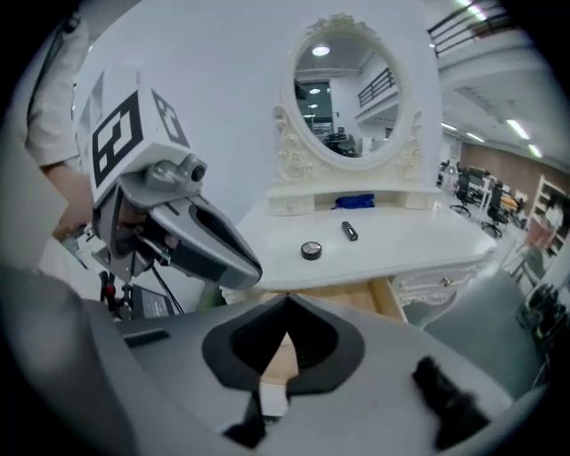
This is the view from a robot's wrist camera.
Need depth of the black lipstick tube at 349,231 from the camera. roughly 34.8 cm
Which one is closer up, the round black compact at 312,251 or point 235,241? point 235,241
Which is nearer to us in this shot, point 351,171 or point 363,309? point 363,309
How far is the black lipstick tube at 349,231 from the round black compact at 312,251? roughly 13.2 cm
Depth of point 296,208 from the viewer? roughly 50.2 cm
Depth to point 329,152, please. roughly 48.1 cm
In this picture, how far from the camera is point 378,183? roughly 47.0 cm
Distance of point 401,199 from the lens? roughly 46.4 cm
